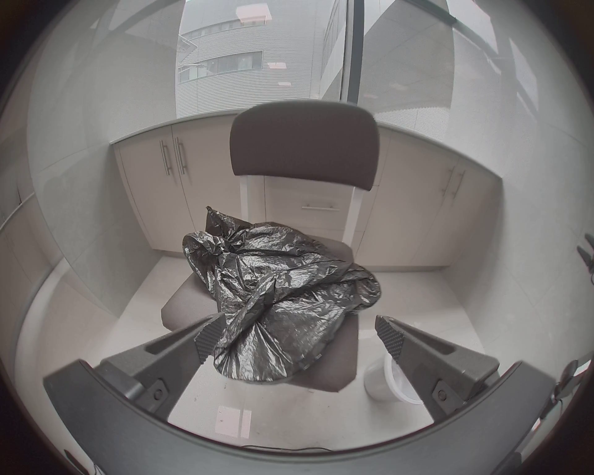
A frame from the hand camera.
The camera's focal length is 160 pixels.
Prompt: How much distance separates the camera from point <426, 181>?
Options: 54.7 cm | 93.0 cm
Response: 54.7 cm

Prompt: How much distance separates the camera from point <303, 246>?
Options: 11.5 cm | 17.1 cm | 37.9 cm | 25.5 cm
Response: 37.9 cm

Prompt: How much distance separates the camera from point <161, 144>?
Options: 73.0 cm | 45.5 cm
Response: 45.5 cm

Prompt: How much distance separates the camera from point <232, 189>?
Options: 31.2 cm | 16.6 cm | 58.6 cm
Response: 58.6 cm

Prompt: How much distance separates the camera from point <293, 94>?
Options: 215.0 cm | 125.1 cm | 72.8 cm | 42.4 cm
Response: 72.8 cm

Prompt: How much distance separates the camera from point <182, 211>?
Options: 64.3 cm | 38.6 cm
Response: 64.3 cm

